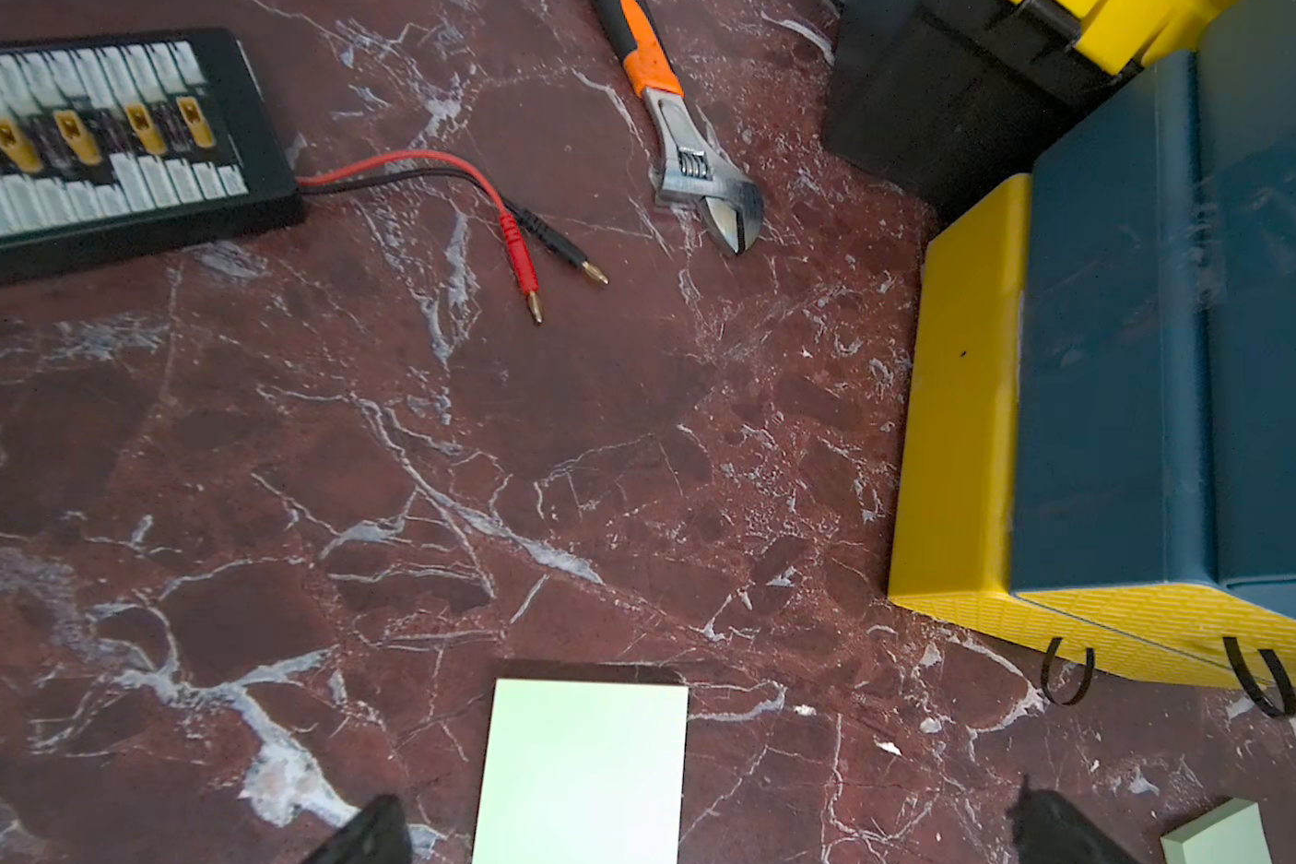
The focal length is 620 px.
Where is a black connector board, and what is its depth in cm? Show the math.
Pixel: (17, 159)
Endpoints: (50, 40), (67, 270)
Size in the image = √((67 - 50)² + (270 - 40)²) = 231 px
True size ≈ 7.4 cm
Distance from the camera = focal length · true size / size in the image = 620 · 7.4 / 231 = 19.9 cm
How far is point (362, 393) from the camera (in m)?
0.243
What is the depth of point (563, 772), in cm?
23.6
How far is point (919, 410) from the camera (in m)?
0.325
